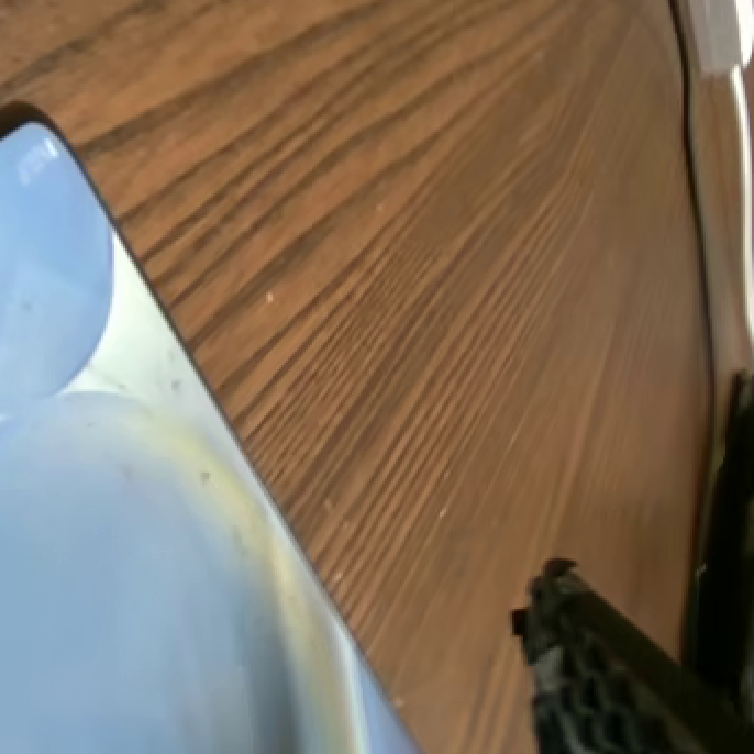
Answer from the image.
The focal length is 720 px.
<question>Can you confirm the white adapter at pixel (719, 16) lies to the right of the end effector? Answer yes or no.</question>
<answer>Yes.</answer>
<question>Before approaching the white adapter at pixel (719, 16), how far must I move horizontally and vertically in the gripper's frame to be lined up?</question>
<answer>Right 9.1 in, up 2.8 in.</answer>
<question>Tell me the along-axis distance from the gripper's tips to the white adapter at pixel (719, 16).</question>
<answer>14.8 in.</answer>
